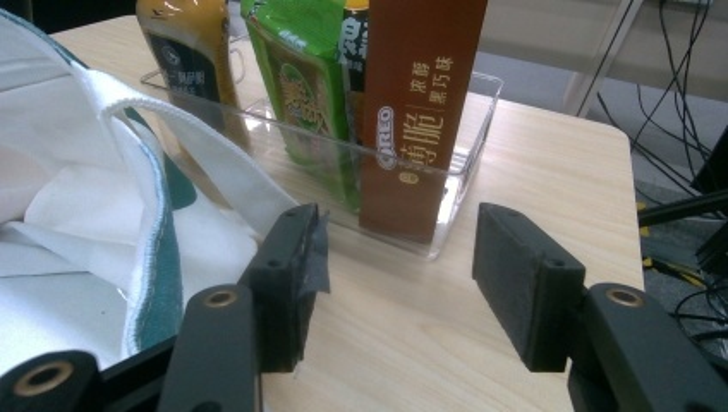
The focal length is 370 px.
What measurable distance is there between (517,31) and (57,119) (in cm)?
151.9

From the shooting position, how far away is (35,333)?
0.691 feet

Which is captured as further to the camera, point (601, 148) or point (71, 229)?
point (601, 148)

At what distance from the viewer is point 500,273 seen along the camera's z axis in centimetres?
8.8

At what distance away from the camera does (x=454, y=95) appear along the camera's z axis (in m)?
0.190

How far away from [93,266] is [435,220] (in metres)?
0.220

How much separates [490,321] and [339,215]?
0.130 m

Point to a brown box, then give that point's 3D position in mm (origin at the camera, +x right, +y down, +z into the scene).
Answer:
[421,110], at (31, -51, 200)

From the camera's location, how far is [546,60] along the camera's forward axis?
4.652ft

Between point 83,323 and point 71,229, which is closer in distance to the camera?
point 83,323

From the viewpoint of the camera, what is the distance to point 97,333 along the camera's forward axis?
0.212 m

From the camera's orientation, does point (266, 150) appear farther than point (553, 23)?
No

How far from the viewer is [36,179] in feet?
0.870

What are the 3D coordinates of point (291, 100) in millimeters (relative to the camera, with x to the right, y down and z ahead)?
(-52, -75, 264)

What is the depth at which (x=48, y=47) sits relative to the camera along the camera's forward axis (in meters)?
0.136

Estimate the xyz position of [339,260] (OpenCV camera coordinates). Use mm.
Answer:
(-17, 38, 262)

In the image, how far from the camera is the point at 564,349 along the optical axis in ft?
0.245

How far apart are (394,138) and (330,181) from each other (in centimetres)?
6.7
